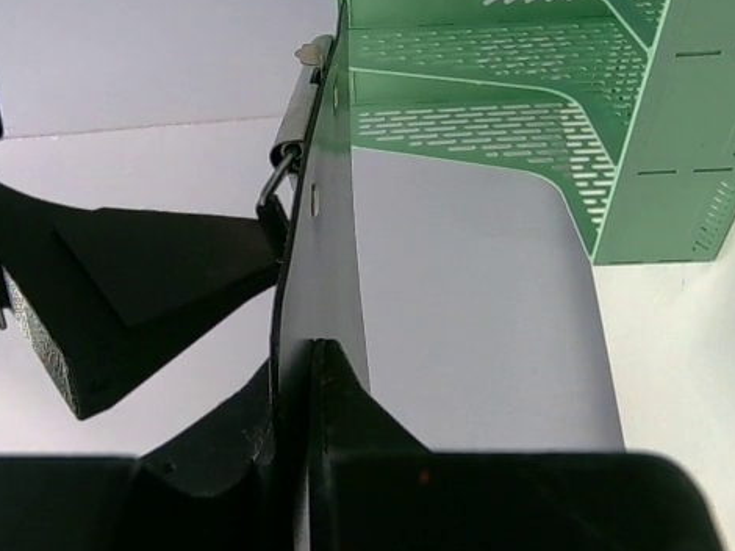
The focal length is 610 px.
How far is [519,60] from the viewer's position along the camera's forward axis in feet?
1.739

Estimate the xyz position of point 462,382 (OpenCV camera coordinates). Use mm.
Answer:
(105, 120, 691)

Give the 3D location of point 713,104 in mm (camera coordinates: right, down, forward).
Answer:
(205, -101, 370)

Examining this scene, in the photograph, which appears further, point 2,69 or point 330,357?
point 2,69

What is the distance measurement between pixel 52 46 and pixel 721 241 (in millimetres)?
701

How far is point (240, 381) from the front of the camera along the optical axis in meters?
0.694

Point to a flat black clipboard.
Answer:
[329,202]

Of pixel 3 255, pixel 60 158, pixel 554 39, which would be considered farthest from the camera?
pixel 60 158

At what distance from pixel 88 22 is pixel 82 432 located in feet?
1.501

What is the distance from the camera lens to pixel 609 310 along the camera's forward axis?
67.0 centimetres

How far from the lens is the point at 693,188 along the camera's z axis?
1.356 ft

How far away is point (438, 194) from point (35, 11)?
1.654ft

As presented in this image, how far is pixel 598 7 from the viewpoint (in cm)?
57.4

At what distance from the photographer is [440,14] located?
0.572 meters

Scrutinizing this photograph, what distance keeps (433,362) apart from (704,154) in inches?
14.88

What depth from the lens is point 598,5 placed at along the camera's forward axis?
0.574 m

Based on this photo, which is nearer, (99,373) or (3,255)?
(99,373)

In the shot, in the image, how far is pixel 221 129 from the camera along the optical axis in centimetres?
81.9
